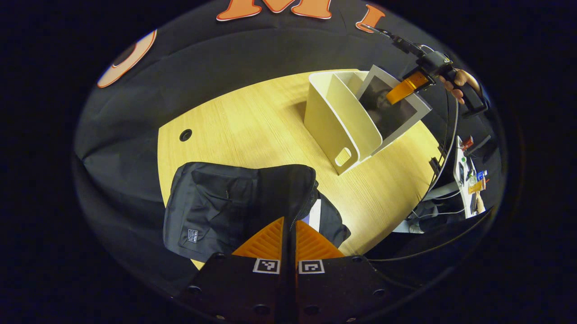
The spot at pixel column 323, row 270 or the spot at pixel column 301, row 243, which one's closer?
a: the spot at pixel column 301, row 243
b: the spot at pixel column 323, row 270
b: the spot at pixel column 323, row 270
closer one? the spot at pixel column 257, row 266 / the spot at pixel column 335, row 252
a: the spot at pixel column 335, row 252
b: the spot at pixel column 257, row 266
b: the spot at pixel column 257, row 266
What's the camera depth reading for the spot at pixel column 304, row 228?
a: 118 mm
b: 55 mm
a: 118 mm
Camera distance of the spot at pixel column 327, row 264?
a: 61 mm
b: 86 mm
a: 61 mm
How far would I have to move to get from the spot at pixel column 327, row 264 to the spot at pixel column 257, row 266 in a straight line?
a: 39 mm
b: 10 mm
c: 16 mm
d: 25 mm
a: 39 mm
